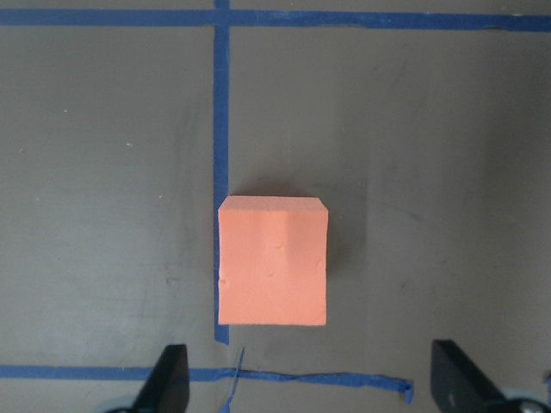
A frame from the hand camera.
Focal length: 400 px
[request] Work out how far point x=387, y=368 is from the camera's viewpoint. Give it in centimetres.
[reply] 28.1 cm.
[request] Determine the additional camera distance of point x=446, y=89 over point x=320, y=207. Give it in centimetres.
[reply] 3.5 cm.
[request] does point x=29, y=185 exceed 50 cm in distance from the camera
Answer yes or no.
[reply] No.
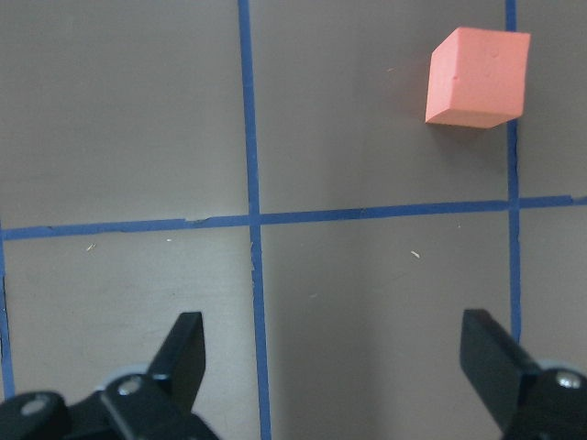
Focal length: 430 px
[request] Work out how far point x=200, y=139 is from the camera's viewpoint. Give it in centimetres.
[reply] 39.0 cm.
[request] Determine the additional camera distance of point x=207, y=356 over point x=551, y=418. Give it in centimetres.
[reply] 31.5 cm.
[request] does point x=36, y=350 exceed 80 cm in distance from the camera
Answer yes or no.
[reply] No.
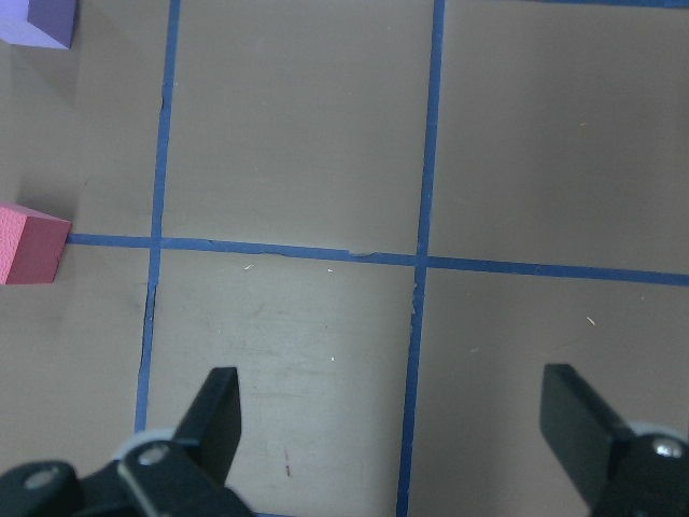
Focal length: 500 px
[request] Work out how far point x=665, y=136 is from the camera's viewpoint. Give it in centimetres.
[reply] 42.7 cm.
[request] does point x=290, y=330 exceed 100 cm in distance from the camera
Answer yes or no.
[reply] No.
